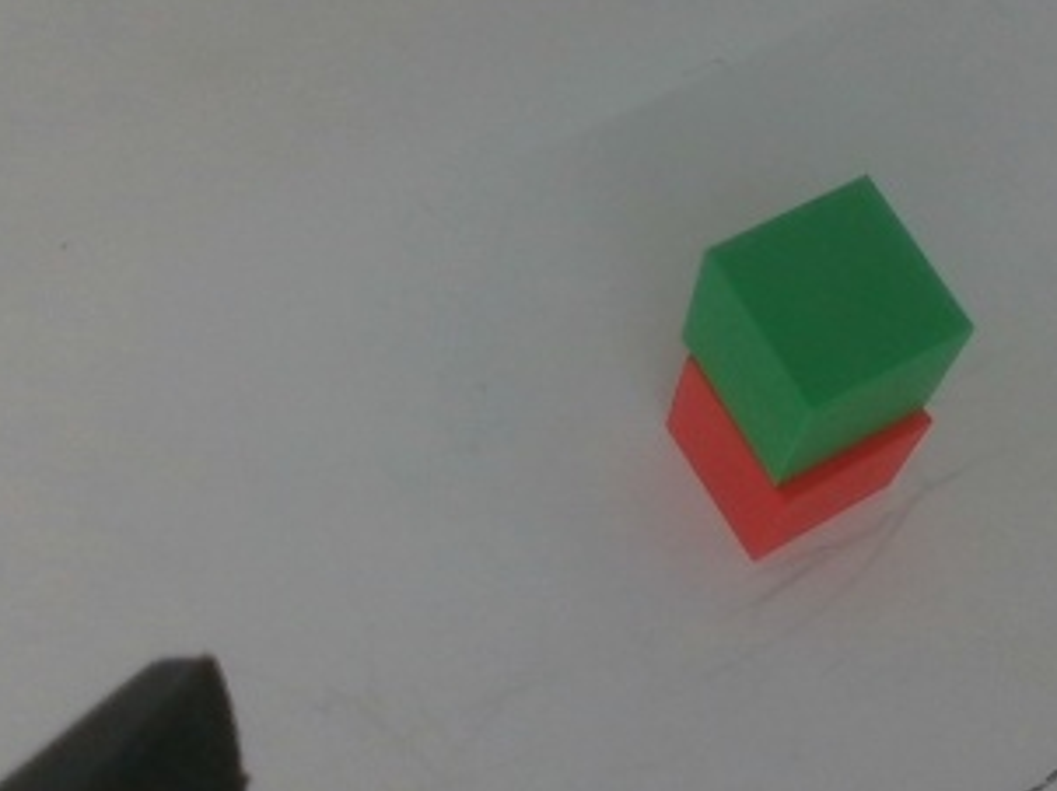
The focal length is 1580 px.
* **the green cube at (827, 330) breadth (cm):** 6
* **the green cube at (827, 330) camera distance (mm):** 379
